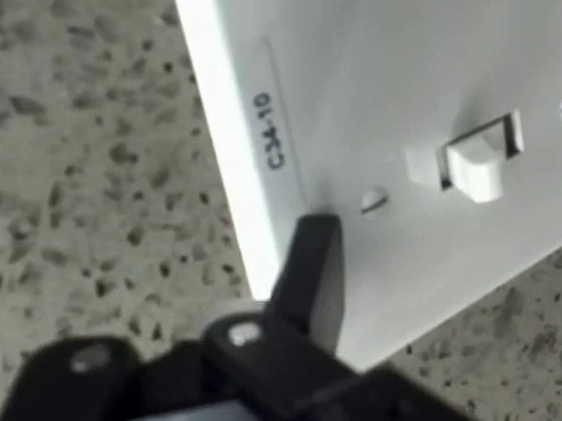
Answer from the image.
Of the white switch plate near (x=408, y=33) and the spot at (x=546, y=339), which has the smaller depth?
The white switch plate near (x=408, y=33)
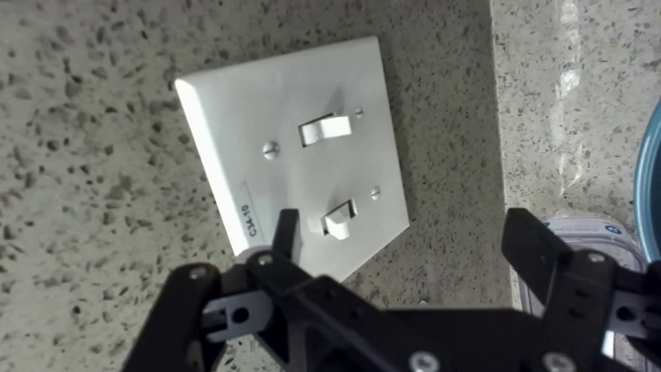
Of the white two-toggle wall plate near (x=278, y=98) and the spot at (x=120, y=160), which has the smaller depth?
The spot at (x=120, y=160)
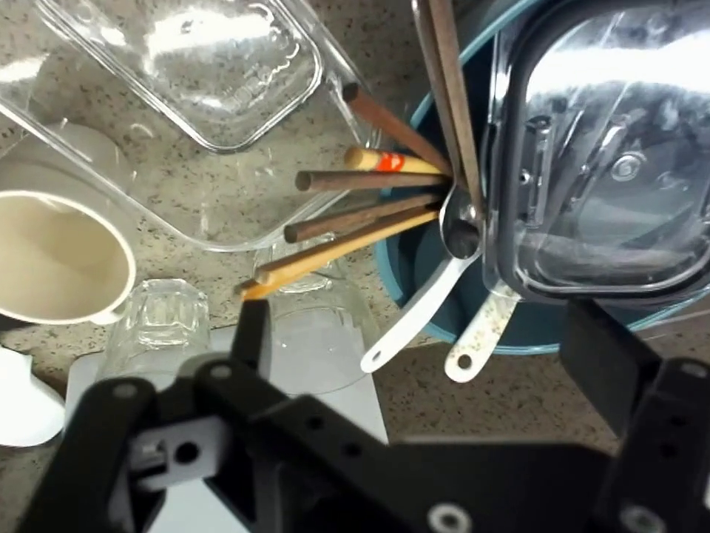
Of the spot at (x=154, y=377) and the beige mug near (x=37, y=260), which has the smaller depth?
The beige mug near (x=37, y=260)
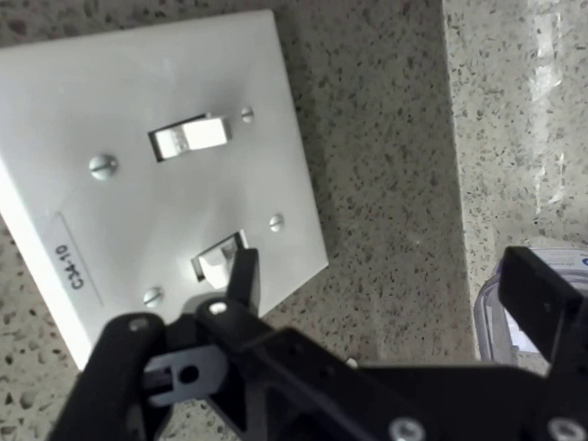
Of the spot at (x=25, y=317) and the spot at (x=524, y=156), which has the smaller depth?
The spot at (x=25, y=317)
